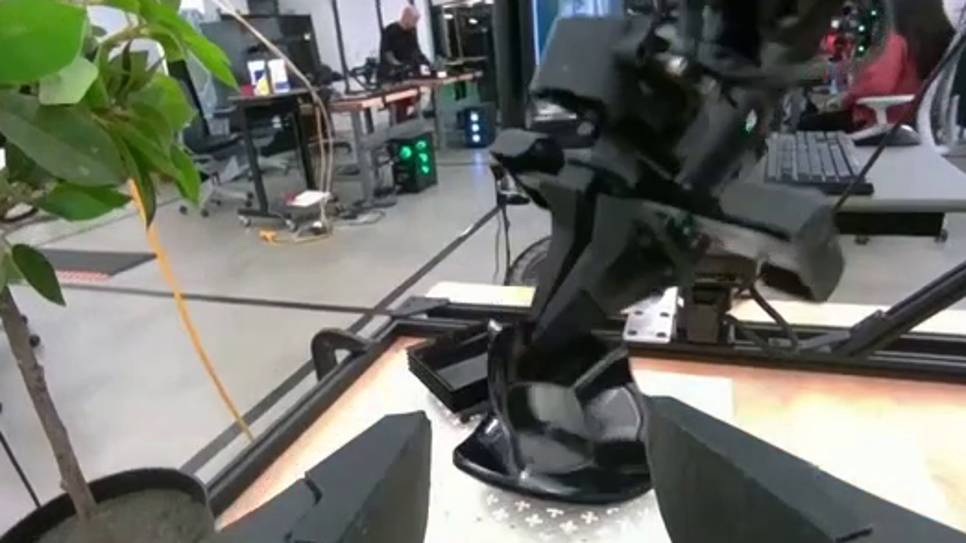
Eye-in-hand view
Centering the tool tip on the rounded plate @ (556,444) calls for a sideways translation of 2.5 cm to the right.
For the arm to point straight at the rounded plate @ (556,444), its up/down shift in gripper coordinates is 9.2 cm down.
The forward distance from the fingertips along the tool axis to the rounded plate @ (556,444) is 13.8 cm.
